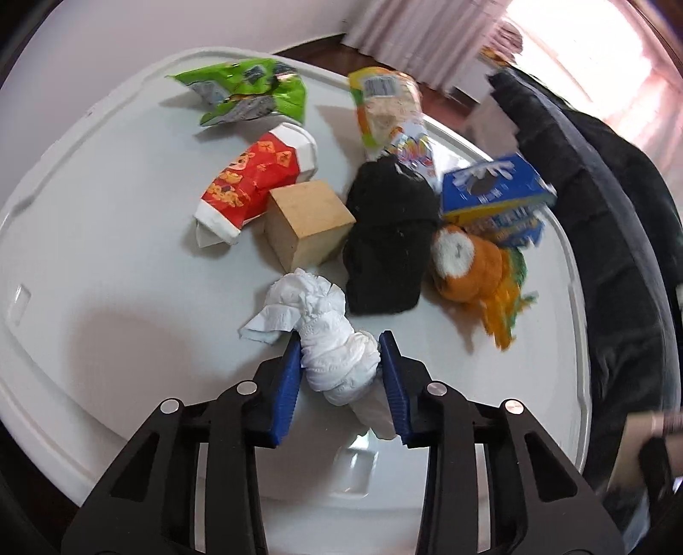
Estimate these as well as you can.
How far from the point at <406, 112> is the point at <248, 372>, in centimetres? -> 20.0cm
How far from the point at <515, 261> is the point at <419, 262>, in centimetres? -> 8.9cm
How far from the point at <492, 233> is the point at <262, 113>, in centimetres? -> 18.7cm
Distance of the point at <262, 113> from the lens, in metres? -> 0.155m
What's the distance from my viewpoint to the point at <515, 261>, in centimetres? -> 15.9cm
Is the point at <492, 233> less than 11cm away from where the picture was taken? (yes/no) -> no
